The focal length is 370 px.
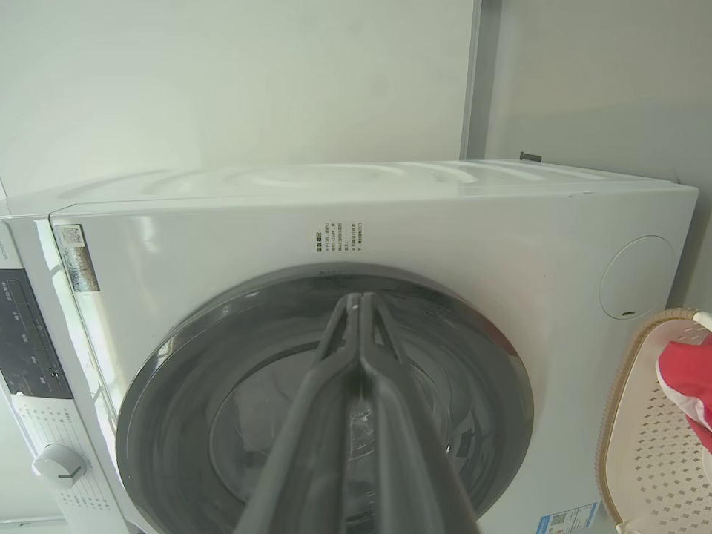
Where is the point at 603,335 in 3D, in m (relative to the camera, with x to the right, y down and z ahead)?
(0.330, 0.091, 0.464)

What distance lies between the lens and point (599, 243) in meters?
0.428

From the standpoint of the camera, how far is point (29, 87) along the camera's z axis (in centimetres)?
93.0

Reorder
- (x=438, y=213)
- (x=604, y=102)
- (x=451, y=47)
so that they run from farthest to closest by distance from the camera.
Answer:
1. (x=451, y=47)
2. (x=604, y=102)
3. (x=438, y=213)

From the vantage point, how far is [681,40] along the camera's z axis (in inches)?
18.47

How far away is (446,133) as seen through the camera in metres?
1.050

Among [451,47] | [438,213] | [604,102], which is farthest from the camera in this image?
[451,47]

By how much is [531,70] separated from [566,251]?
61.0 cm

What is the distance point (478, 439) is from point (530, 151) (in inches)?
26.44

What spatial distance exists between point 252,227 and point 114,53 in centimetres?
85.8

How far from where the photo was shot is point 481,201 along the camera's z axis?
1.305 feet

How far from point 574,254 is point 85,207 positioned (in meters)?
0.538

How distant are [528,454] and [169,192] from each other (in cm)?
59.2

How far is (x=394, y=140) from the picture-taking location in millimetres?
1043

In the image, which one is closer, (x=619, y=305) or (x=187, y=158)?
(x=619, y=305)

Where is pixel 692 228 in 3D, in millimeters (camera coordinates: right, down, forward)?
(447, -53, 459)

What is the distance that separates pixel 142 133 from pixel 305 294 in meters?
0.878

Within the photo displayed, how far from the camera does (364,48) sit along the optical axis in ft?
3.115

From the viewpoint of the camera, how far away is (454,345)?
40.8 centimetres

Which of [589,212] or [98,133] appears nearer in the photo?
[589,212]

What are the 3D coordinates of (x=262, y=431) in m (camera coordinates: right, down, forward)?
(-0.122, 0.214, 0.470)

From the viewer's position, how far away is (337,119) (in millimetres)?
1006

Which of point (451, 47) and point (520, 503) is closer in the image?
point (520, 503)
